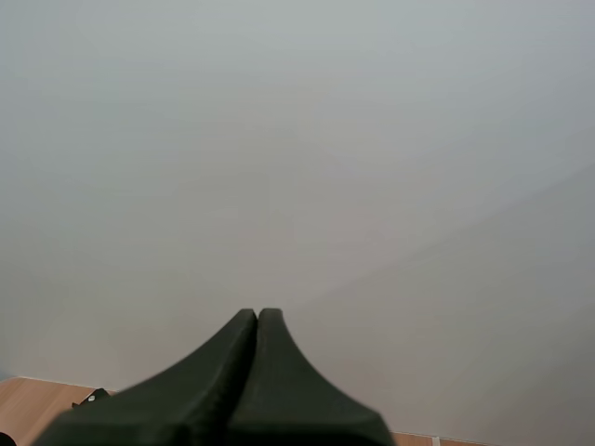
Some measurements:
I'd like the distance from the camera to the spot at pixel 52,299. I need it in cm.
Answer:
57.0 cm
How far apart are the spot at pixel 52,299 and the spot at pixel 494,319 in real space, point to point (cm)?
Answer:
65.1 cm
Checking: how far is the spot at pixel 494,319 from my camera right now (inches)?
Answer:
18.0 in
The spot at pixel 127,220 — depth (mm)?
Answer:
455 mm
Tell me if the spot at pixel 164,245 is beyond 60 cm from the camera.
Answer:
no
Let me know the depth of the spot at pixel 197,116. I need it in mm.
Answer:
366 mm
